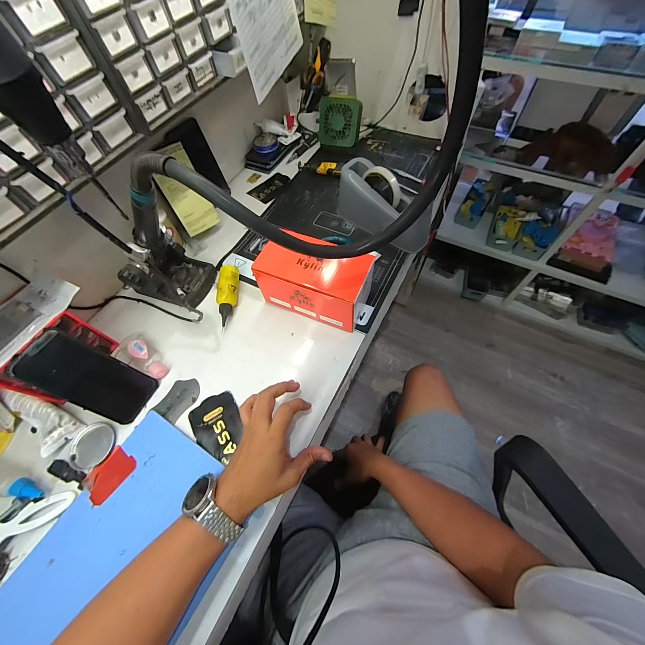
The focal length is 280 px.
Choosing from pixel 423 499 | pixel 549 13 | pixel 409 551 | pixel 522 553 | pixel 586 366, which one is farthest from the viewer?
pixel 586 366

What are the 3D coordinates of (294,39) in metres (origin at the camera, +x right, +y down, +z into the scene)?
(-0.032, -0.320, 0.318)

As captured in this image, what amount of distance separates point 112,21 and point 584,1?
136.6 centimetres

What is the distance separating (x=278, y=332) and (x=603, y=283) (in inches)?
51.08

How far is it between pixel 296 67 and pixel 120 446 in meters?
0.89

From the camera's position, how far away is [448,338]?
1.24 m

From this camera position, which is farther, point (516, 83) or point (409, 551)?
point (516, 83)

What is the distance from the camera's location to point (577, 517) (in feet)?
1.36

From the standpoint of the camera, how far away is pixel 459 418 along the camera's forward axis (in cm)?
58.1

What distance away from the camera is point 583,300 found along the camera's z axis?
121.1 centimetres

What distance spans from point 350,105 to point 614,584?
0.89 m

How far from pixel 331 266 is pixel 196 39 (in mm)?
375

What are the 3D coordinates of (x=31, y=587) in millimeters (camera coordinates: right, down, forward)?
(-357, 325, 346)

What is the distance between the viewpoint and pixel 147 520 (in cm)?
37.3

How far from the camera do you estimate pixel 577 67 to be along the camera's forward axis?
0.82 meters

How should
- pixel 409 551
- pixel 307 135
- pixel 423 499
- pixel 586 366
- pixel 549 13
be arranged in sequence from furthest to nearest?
pixel 586 366 → pixel 549 13 → pixel 307 135 → pixel 423 499 → pixel 409 551

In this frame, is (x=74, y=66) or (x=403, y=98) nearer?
(x=74, y=66)

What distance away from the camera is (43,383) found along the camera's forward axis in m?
0.38

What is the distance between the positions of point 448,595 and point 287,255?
1.573 ft

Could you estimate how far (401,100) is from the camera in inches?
28.30

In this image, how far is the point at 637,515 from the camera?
954 millimetres

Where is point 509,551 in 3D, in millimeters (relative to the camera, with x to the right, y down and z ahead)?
(243, 298, 367)

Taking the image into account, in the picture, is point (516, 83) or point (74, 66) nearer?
point (74, 66)
